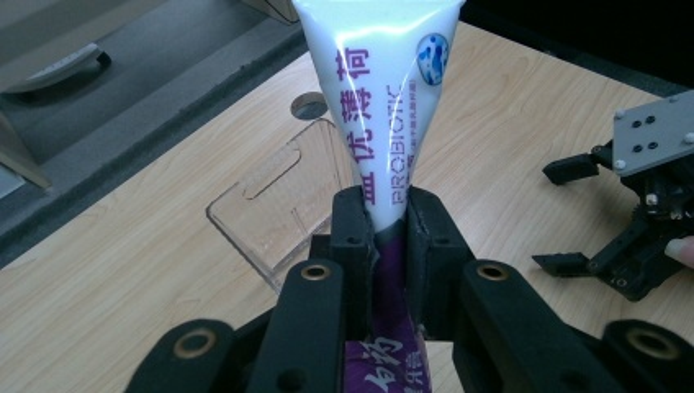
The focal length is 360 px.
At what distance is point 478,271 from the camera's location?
0.072 metres

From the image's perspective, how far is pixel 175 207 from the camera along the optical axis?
384 millimetres

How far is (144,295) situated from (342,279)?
13.12 inches

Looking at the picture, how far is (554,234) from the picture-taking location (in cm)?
31.8

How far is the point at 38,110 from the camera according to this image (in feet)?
5.015

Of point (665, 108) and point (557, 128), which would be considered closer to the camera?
point (665, 108)

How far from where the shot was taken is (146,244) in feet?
1.190

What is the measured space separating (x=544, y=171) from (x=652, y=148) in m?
0.117

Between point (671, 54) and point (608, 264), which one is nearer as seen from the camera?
point (608, 264)

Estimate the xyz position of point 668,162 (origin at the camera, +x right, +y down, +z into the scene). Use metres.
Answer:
(0.194, -0.020, 0.213)

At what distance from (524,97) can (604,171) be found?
0.121 m

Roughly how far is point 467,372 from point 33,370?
1.299 ft

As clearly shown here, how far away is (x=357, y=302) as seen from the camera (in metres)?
0.080

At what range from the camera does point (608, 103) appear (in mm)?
391

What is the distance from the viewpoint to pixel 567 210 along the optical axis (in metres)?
0.329

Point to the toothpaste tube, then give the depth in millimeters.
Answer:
(380, 99), 86 millimeters

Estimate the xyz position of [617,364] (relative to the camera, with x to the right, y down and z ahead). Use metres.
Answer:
(0.042, 0.026, 0.055)

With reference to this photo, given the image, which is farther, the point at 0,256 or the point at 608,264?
the point at 0,256
